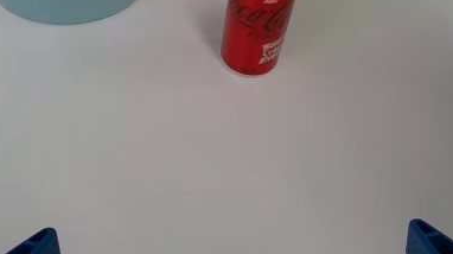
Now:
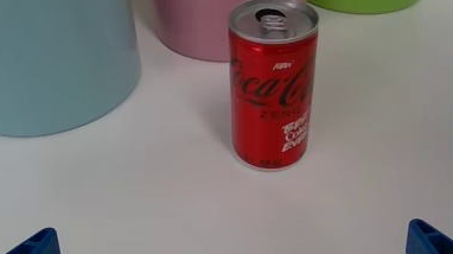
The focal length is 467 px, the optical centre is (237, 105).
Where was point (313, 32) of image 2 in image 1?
out of view
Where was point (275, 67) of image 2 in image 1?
[265, 1]
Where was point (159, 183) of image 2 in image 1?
[161, 76]
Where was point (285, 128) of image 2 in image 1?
[264, 47]
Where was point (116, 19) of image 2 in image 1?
out of view
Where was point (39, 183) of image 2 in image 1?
[66, 64]
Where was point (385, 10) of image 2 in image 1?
out of view
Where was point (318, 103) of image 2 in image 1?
[291, 28]
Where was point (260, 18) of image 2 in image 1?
out of view
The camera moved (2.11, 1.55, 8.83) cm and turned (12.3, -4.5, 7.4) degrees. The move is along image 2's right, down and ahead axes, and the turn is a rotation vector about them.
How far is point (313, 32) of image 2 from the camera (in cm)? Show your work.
Same point in image 1: out of view, so can't triangulate
Depth: about 25.5 cm
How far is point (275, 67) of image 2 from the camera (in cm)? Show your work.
Same point in image 1: (265, 1)
Lens distortion: small
Corrected for the turn = (265, 1) rotated by (-12.3, 4.5, -7.4) degrees = (294, 97)
Disparity in y = 97 - 67 = 30 px
Pixels from centre = 97 - 105 = -8 px
Depth = (focal length * move down - pixels from centre * move ahead) / disparity = (467 * 1.55 - (-8) * 8.83) / 30 = (723.85 - (-70.64)) / 30 = 794.49 / 30 = 26.5 cm
